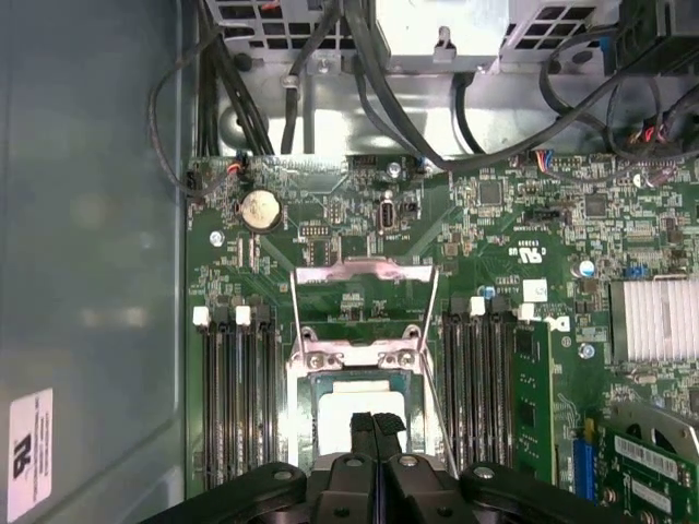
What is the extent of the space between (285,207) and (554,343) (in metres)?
0.16

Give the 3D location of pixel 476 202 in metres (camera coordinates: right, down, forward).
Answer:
(0.070, -0.035, 0.233)

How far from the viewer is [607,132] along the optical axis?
23.0cm

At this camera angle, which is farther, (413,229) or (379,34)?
(413,229)

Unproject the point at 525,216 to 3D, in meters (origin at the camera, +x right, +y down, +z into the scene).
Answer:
(0.096, -0.027, 0.232)

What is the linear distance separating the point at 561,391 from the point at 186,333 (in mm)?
199

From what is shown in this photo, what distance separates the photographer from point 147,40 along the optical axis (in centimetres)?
18.8

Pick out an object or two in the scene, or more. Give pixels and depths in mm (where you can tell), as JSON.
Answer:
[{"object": "cpu cover", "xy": [365, 265], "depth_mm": 229}, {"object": "thin wire lever", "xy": [431, 300]}]

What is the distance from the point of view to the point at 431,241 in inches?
9.10

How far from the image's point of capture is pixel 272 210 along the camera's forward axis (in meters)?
0.22

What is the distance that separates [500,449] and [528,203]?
130 millimetres

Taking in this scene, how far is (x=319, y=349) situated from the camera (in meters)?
0.22

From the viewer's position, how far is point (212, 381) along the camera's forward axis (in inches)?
8.72

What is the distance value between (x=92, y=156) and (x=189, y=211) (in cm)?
8.6

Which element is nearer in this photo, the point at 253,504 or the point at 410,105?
the point at 253,504

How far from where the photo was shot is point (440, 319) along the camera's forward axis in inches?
8.96

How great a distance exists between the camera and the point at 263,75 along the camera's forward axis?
0.25 metres
